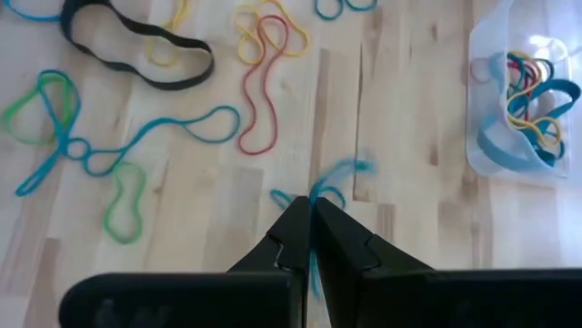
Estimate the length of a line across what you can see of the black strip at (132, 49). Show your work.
Physical size ~ 5.1 cm
Endpoints: (123, 71), (144, 23)
Size in pixels = sqrt((144 - 123)**2 + (71 - 23)**2) = 52 px
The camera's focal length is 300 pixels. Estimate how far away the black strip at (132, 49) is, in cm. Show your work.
Depth = focal length * physical size / size in pixels = 300 * 5.1 / 52 = 29.4 cm
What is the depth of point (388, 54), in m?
0.317
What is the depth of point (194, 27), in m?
0.299
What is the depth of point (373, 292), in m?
0.053
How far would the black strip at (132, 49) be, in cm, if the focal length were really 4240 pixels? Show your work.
Depth = focal length * physical size / size in pixels = 4240 * 5.1 / 52 = 415.8 cm
